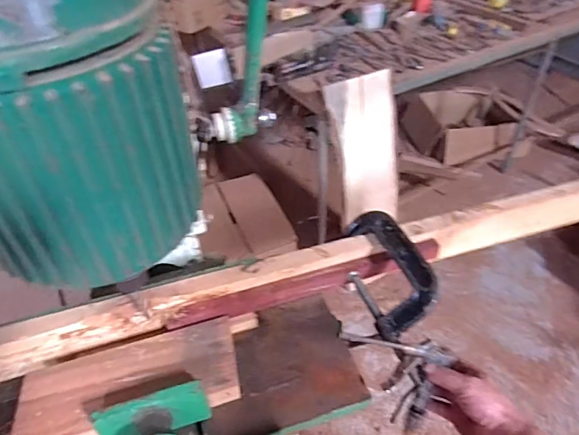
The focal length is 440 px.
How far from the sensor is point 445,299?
1.621 meters

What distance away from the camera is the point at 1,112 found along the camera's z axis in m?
0.267

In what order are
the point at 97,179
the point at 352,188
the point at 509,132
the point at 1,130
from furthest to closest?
the point at 509,132
the point at 352,188
the point at 97,179
the point at 1,130

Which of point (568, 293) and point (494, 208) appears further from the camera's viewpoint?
point (568, 293)

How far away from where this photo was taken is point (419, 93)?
2.383 m

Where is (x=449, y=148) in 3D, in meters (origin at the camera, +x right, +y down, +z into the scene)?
(0.792, -0.343, 2.184)

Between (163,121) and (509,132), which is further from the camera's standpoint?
(509,132)

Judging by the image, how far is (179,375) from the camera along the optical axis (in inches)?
21.81

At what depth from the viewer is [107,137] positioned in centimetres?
30.2

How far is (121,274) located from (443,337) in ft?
4.624

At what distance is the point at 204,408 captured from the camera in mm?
530

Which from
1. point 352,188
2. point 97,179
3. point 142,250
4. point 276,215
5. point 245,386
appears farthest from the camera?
point 276,215

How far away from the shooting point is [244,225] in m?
1.733

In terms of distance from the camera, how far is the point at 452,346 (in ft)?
5.002

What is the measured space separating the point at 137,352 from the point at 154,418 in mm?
102

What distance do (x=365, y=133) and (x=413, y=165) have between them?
939mm

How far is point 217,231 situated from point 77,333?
42.94 inches

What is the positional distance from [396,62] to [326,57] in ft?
0.774

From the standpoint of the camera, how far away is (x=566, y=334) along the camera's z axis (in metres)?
1.551

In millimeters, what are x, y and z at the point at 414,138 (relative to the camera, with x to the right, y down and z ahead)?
(652, -411, 2296)

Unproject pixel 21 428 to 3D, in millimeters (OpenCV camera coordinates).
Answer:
(-301, 237, 497)

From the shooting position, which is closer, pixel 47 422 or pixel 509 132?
pixel 47 422

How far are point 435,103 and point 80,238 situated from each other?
2360 mm
